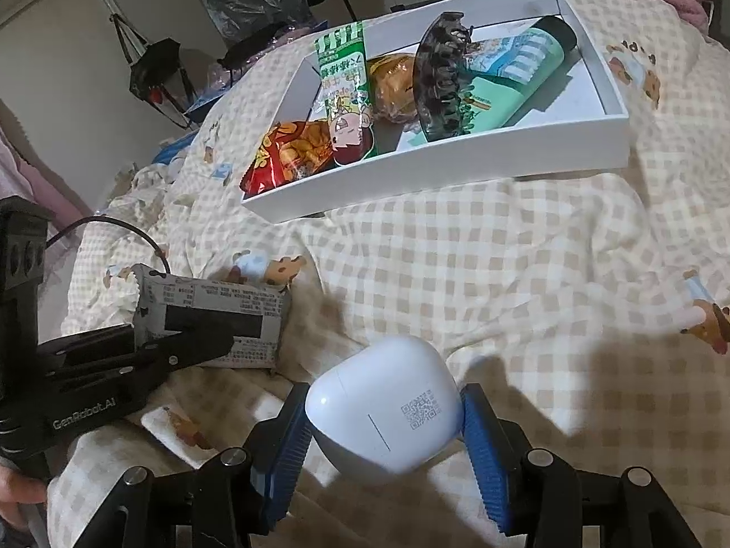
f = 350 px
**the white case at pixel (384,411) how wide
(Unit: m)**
0.047

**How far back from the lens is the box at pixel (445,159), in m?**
0.166

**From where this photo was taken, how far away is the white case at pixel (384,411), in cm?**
10.0

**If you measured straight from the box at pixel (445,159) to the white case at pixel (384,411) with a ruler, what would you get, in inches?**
5.1

